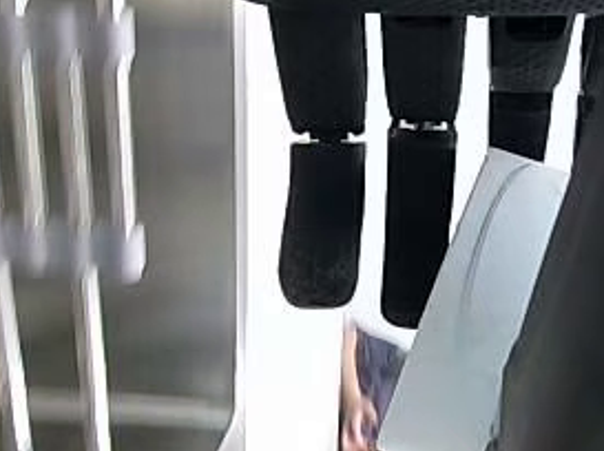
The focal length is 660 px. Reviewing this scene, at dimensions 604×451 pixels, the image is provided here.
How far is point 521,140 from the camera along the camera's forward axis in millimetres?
153

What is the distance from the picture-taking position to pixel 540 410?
0.069 m

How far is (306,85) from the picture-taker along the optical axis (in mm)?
140

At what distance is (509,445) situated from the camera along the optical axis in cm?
7.7

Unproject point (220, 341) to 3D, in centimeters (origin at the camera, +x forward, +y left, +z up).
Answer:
(42.3, 4.6, -6.9)

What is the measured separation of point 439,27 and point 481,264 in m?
0.048

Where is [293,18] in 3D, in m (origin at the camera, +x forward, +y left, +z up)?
(0.124, 0.001, 0.038)

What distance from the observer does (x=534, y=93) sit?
0.470 ft

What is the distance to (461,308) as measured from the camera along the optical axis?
5.17 inches

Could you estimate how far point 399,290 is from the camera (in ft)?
0.493

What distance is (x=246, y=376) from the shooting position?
43.8cm

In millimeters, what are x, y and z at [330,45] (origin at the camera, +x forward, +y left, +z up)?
(129, -6, 35)

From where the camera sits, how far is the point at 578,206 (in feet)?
0.203
